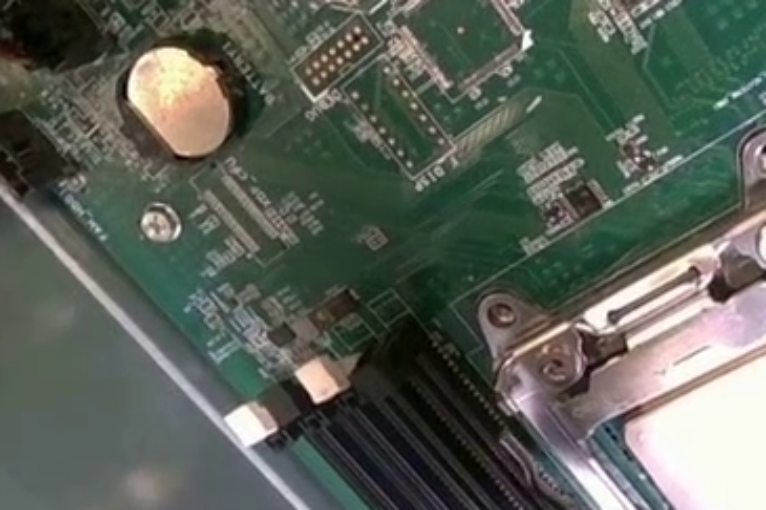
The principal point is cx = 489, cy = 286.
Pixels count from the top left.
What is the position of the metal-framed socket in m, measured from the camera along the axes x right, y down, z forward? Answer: [0.046, -0.007, 0.138]
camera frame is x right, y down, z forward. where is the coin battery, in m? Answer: [-0.055, -0.033, 0.148]
